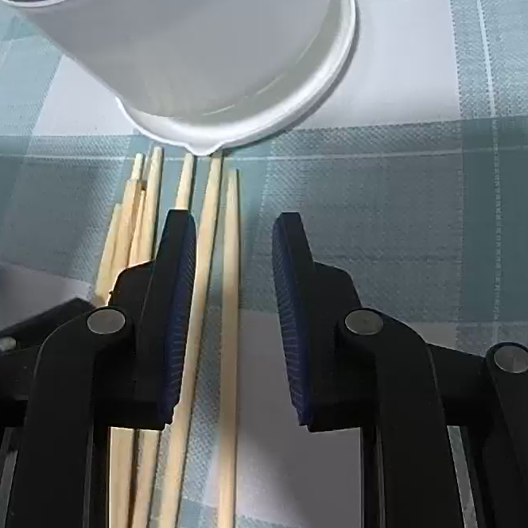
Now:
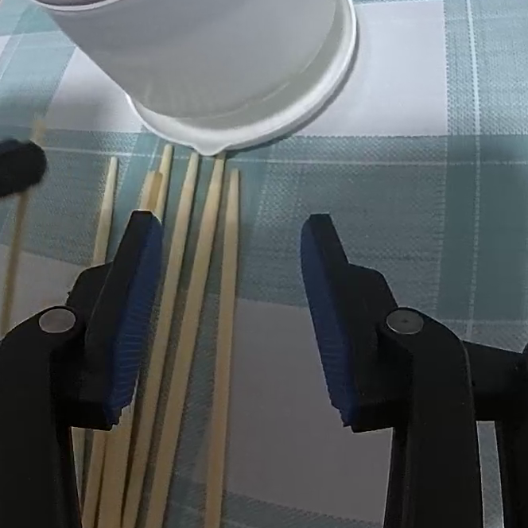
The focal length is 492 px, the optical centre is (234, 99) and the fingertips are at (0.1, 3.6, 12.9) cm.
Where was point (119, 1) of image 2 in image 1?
out of view
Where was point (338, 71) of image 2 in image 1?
[338, 58]
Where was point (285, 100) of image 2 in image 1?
[283, 91]
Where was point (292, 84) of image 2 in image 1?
[289, 74]
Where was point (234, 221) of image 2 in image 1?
[234, 225]
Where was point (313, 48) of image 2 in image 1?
[310, 34]
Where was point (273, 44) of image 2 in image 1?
[265, 31]
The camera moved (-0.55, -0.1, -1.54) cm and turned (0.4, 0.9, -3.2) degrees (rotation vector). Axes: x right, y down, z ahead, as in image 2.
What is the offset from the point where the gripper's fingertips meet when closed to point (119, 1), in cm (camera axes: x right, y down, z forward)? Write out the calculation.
Match in image 1: out of view, so can't triangulate
Estimated depth ≈ 13.7 cm
Right of the camera = (x − centre x) × depth / focal length = (119 − 234) × 13.7 / 492 = -3.2 cm
Down from the camera = (y − centre y) × depth / focal length = (1 − 99) × 13.7 / 492 = -2.7 cm
Offset = (right, down, depth) − fingertips = (-3.2, -2.7, 13.7) − (0.1, 3.6, 12.9) = (-3.3, -6.3, 0.8) cm
Between the fingers? no
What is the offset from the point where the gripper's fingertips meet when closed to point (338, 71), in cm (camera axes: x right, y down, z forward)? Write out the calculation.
Match in image 1: (338, 58)
Lens distortion: small
Corrected for the turn = (338, 58) rotated by (-0.4, -0.9, 3.2) degrees = (332, 67)
Disparity in x = 332 − 338 = -6 px, too small to triangulate
Estimated depth ≈ 20.6 cm
Right of the camera = (x − centre x) × depth / focal length = (338 − 234) × 20.6 / 492 = 4.4 cm
Down from the camera = (y − centre y) × depth / focal length = (71 − 99) × 20.6 / 492 = -1.2 cm
Offset = (right, down, depth) − fingertips = (4.4, -1.2, 20.6) − (0.1, 3.6, 12.9) = (4.3, -4.8, 7.7) cm
Between the fingers? no
